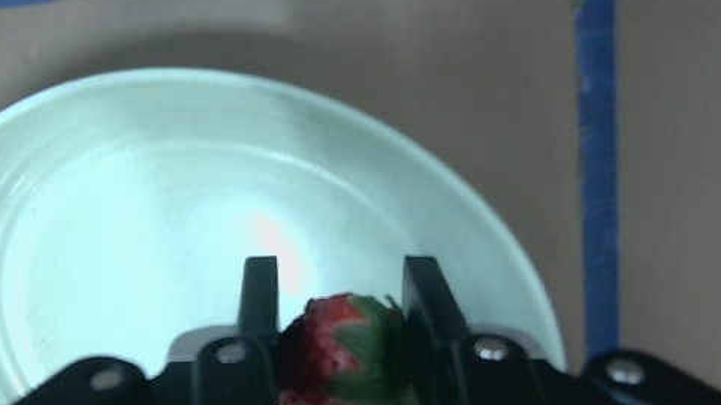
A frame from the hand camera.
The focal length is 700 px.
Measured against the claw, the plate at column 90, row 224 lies left.
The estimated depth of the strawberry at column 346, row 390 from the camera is 14 centimeters.
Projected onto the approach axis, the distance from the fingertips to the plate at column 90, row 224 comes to 5 centimeters.
